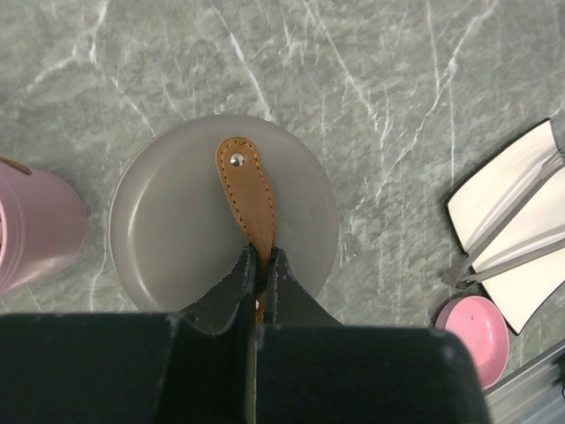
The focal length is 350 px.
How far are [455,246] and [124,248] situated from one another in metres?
0.43

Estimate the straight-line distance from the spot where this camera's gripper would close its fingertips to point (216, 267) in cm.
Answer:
2.2

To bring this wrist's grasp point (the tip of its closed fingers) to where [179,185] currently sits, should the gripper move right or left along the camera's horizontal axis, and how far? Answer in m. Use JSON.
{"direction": "left", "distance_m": 0.035}

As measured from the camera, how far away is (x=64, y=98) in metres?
0.33

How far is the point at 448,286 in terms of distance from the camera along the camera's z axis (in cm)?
45.3

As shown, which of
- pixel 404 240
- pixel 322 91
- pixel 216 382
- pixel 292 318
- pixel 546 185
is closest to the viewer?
pixel 216 382

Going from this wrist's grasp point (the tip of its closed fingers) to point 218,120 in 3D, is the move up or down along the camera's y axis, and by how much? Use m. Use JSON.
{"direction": "up", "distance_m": 0.058}

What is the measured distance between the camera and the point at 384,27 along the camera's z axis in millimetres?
423

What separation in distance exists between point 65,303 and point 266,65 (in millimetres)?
320

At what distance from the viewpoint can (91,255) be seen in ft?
1.10

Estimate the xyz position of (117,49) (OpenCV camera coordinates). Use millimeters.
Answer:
(-163, -163, 340)

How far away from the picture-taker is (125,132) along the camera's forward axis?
1.127 feet

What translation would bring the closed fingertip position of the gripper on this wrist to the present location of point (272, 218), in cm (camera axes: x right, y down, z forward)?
(0.2, -1.6, -0.3)

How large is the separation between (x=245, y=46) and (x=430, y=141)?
25.6 cm

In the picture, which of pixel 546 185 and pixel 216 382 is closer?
pixel 216 382

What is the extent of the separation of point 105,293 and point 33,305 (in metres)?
0.06

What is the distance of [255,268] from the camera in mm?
117

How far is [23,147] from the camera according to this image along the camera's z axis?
31.9 cm

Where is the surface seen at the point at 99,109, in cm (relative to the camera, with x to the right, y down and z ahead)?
(-17.9, -10.3, 33.6)

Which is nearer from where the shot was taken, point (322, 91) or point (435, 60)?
point (322, 91)

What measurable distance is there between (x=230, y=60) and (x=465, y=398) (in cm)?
39.4

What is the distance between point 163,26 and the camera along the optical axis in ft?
1.16

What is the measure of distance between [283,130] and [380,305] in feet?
1.07

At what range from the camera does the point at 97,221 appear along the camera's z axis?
337 millimetres

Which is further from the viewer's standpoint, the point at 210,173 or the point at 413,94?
the point at 413,94

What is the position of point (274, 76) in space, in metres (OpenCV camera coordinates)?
(-0.008, -0.154, 0.385)

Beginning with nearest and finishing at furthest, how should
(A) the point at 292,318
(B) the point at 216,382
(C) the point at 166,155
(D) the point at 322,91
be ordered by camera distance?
(B) the point at 216,382 → (A) the point at 292,318 → (C) the point at 166,155 → (D) the point at 322,91
